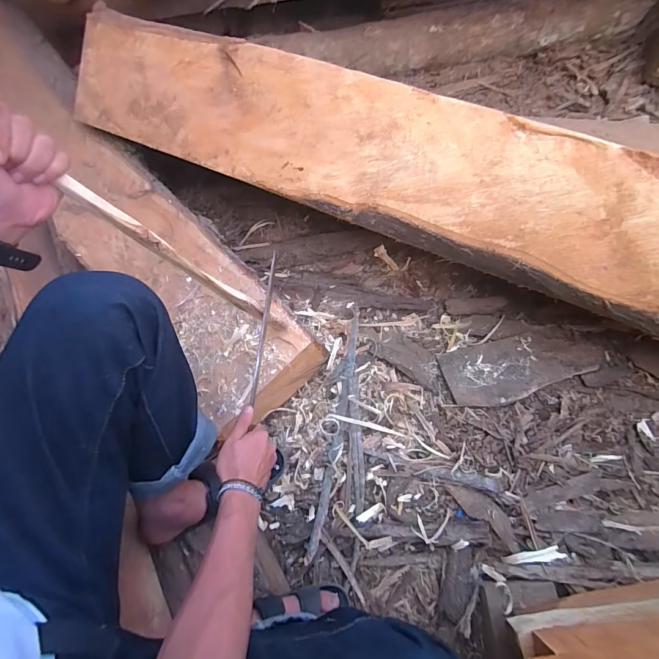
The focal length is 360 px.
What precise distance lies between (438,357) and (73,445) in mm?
714

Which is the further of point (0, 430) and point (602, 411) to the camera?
point (602, 411)

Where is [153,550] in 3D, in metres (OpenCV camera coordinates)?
(-0.318, 0.399, 0.673)

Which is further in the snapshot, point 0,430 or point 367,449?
point 367,449

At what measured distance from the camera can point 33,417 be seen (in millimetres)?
355

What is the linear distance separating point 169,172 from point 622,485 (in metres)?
1.57

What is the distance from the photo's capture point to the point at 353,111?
0.72 meters

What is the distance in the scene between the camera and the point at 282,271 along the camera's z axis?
102.1cm

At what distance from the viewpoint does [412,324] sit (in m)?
0.91

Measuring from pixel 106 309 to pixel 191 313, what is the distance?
0.42 meters

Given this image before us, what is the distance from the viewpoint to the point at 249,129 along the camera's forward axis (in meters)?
0.79

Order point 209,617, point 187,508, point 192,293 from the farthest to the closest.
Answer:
point 192,293 > point 187,508 > point 209,617

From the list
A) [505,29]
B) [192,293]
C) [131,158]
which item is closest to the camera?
[192,293]

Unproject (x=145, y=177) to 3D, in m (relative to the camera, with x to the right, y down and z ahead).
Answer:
(-0.462, -0.386, 0.899)

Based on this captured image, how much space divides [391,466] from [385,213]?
0.54 m

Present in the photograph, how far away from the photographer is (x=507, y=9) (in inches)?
42.19

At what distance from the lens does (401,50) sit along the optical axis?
1168mm

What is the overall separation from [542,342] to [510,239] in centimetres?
31.1

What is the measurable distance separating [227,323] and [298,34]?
3.616ft

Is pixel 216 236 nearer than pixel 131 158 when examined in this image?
Yes

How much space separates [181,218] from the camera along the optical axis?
33.05 inches

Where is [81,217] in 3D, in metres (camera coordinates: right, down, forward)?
(-0.617, -0.280, 0.897)

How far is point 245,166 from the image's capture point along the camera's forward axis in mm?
803
